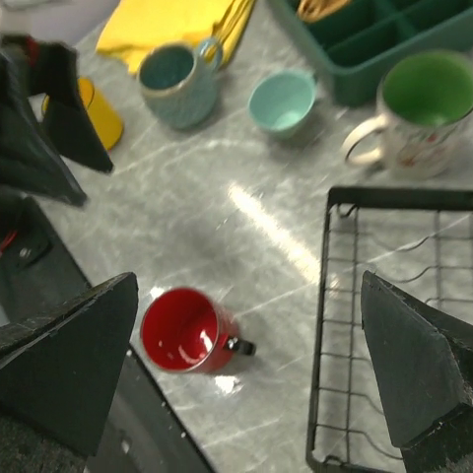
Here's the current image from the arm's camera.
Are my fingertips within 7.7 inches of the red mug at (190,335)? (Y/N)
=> N
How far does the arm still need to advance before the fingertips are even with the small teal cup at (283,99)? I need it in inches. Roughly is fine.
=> 16 inches
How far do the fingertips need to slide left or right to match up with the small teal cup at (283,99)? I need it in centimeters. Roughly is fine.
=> 3 centimeters to the right
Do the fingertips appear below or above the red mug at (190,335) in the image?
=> above
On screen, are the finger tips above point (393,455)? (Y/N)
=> Y
